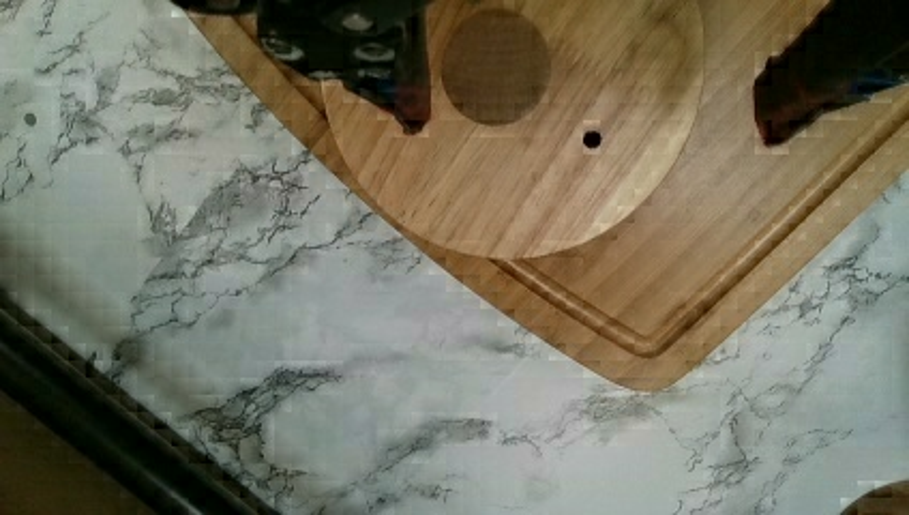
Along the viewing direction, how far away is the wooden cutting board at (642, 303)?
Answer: 28.4 centimetres
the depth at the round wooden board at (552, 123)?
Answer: 24.3 centimetres
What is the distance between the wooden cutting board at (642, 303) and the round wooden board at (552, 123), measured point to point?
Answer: 9.2 centimetres
